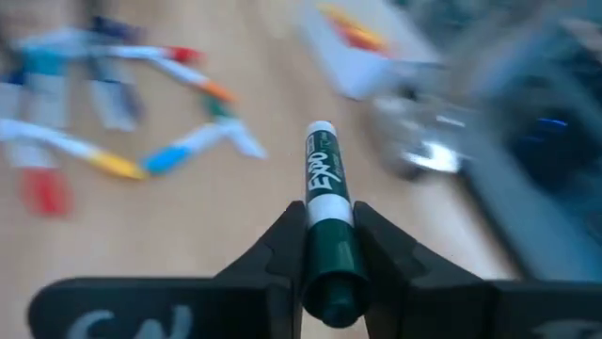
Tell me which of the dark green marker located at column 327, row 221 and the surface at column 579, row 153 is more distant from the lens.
surface at column 579, row 153
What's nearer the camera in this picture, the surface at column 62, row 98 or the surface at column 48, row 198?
surface at column 48, row 198
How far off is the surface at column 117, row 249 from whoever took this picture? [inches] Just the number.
8.8
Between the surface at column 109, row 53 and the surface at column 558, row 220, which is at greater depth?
surface at column 558, row 220
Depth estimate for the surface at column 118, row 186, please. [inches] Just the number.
9.7
